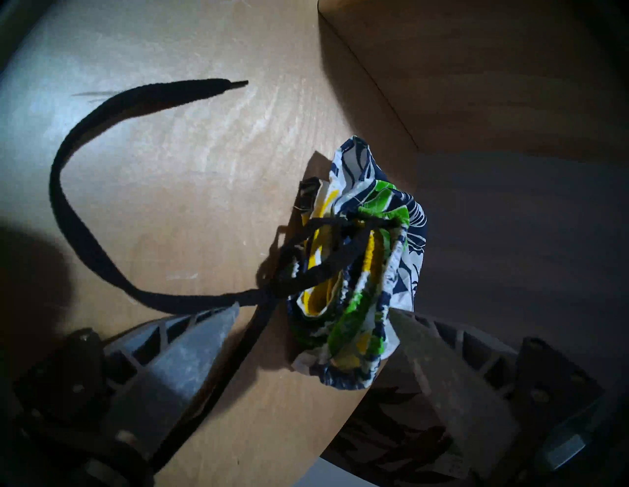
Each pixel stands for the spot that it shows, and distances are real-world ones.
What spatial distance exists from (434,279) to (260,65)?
946mm

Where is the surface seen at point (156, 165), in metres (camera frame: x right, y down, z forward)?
(-0.054, -0.027, 0.078)

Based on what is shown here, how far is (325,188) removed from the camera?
138 mm

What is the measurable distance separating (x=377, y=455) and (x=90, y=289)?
3.350ft

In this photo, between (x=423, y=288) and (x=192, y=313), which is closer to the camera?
(x=192, y=313)

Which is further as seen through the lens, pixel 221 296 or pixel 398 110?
pixel 398 110

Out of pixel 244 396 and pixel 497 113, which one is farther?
pixel 497 113

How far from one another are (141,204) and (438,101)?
0.29 m

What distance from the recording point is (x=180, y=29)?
0.237 ft

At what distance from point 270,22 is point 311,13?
0.05 metres

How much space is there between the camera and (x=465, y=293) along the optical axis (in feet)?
2.70

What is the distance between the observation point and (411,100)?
0.25m

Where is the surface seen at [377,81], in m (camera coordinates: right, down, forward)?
(0.065, -0.158, 0.220)

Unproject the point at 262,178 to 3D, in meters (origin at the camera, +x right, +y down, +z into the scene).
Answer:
(-0.025, -0.032, 0.122)

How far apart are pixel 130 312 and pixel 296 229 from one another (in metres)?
0.10

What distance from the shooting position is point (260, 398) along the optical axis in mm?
144

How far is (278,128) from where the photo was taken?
0.12 m

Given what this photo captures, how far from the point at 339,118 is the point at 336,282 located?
12.5 cm

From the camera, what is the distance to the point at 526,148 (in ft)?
1.07

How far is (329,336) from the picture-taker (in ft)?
0.42

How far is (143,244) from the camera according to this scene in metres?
0.08

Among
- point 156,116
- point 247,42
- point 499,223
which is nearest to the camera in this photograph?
point 156,116

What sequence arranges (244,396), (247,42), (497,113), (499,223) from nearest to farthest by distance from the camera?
(247,42), (244,396), (497,113), (499,223)
